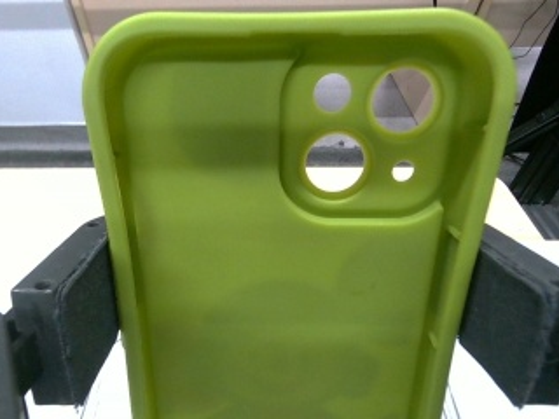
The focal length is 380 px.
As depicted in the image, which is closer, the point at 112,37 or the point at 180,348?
the point at 112,37

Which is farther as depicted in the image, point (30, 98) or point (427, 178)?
point (30, 98)

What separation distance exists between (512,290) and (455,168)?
0.02 meters

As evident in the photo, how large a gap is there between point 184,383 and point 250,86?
2.71 inches

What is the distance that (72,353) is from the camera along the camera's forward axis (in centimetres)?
6.0

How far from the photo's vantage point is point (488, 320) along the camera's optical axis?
0.08 meters

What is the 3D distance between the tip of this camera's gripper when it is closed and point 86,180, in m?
0.25

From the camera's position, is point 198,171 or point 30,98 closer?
point 198,171

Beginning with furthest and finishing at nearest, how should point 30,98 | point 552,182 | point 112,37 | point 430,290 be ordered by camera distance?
point 30,98 → point 552,182 → point 430,290 → point 112,37

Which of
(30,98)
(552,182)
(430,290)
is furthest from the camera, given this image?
(30,98)

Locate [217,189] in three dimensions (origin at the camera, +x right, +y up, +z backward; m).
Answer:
(-0.012, 0.004, -0.075)

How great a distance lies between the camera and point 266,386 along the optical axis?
3.59 inches

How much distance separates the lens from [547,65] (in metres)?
1.02

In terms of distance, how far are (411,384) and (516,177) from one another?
4.165 feet

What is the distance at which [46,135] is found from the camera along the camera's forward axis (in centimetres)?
133.7

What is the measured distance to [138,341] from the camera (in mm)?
79

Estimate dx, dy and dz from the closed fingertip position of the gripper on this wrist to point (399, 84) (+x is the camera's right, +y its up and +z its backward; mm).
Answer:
(511, 544, -1565)

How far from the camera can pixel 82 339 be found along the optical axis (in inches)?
2.51

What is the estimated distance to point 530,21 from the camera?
1.15 metres

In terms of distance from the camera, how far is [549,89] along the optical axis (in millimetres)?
1039

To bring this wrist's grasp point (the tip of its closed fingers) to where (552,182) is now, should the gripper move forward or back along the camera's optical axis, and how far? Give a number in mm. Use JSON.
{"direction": "forward", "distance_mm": 1000}

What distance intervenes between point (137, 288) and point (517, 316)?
0.07 metres

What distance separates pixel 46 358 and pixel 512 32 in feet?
4.69

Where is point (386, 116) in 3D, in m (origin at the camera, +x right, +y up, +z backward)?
(0.420, 0.370, -1.538)

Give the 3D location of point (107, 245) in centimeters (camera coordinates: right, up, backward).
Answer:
(-3.4, -0.7, -7.2)

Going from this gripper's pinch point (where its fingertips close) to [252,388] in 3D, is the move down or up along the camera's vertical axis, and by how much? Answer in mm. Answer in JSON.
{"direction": "down", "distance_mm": 37}
